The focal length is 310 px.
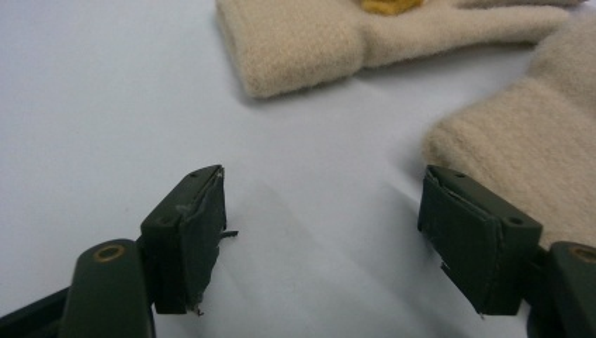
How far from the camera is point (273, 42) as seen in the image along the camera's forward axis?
0.421ft

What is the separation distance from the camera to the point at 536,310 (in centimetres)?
6.2

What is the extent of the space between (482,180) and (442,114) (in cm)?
4.7

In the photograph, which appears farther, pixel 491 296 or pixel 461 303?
pixel 461 303

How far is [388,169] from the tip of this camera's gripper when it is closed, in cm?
3.1

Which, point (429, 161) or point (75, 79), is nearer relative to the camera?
point (429, 161)

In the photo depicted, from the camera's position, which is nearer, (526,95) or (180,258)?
(180,258)

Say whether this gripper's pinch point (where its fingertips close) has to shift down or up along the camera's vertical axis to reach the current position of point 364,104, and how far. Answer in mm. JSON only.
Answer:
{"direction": "up", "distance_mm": 36}

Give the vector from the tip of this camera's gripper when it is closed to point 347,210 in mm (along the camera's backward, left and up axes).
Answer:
(-3, -10, -9)

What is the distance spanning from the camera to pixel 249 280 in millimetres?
103

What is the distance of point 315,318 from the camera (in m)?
0.098

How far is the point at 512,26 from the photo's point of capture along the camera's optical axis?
0.143 meters

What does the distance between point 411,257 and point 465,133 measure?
0.047 meters

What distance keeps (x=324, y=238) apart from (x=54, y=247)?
0.316 ft

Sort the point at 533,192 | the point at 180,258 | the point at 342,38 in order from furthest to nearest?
the point at 342,38 > the point at 533,192 > the point at 180,258

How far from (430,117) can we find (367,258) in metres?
0.071

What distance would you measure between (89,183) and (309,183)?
0.285 ft

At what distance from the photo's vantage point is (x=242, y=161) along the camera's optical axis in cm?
12.5

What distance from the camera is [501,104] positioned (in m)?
0.109

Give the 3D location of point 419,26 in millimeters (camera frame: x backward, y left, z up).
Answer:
(-135, -54, 63)

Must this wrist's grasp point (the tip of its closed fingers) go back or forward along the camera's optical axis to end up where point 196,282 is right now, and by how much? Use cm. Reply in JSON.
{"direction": "back", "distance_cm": 4.1}

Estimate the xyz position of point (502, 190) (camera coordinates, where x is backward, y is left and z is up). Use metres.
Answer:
(-0.097, -0.065, -0.007)

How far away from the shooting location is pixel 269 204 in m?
0.116

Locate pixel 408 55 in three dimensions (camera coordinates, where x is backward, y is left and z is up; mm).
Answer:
(-137, -50, 51)

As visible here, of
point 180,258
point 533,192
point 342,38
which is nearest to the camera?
point 180,258

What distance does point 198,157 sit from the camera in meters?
0.126

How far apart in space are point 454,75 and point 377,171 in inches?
2.74
